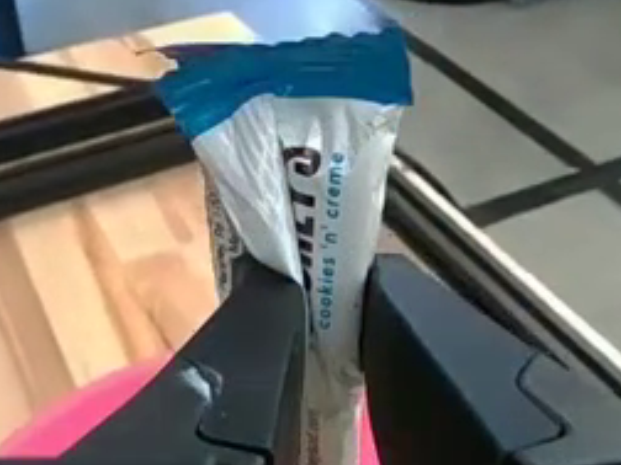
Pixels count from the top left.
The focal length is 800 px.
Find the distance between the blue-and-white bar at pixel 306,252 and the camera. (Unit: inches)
3.8 inches

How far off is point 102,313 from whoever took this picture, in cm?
39.5 centimeters

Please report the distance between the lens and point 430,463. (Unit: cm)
8.2 centimeters

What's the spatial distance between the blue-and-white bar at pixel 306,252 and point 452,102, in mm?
2130 millimeters

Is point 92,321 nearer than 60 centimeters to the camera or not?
Yes

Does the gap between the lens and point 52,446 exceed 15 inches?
No

